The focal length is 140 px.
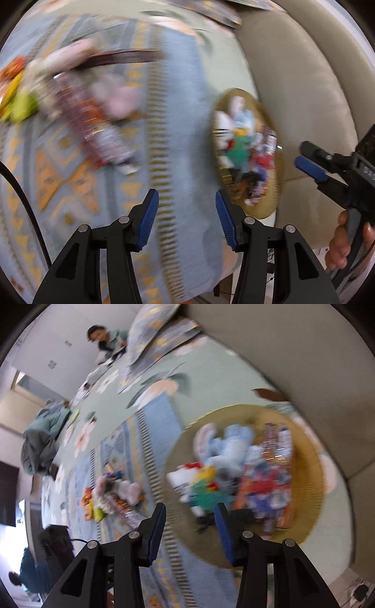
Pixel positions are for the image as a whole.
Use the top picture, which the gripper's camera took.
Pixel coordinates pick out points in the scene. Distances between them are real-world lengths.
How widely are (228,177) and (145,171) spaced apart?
0.133 metres

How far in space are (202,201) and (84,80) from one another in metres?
0.268

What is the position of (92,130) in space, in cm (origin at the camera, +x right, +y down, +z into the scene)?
(-11.4, -3.1, 14.8)

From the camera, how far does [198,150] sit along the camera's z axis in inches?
10.33

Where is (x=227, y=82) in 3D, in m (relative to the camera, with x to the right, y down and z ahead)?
(0.116, -0.211, 0.360)

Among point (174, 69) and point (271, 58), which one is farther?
point (271, 58)

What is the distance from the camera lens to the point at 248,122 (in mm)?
297

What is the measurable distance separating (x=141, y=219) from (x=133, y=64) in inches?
10.08

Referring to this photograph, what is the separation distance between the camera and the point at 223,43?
0.413m

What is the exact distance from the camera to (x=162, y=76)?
9.67 inches

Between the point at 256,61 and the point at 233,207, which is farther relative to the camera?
the point at 256,61

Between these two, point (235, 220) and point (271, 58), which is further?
point (271, 58)

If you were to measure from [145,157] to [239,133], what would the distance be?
0.538 feet

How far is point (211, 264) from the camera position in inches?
9.17

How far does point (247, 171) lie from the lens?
255 millimetres

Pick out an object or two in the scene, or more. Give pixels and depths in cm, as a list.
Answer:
- patterned blue cloth (183, 98): 26.3 cm

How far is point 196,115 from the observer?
274 millimetres

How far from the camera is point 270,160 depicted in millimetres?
303
